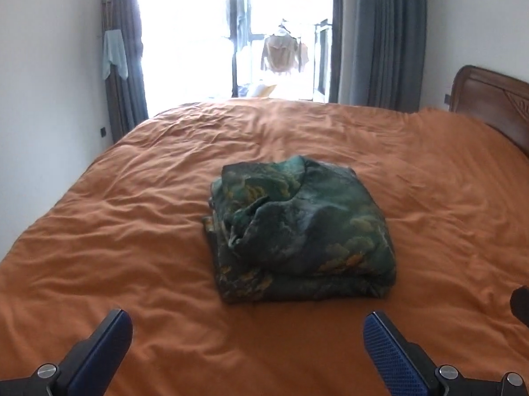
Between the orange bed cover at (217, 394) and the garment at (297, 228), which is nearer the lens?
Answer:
the orange bed cover
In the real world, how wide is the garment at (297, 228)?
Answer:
29.7 centimeters
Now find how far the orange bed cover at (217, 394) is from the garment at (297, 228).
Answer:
22.7 centimeters
